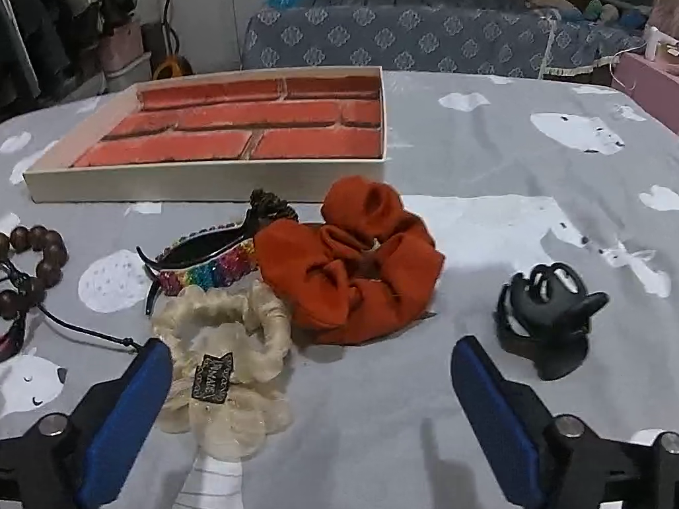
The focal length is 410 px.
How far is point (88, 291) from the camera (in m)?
0.234
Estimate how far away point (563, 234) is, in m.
0.235
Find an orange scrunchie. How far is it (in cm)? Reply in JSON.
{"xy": [349, 290], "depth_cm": 18.9}
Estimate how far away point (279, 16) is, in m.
1.389
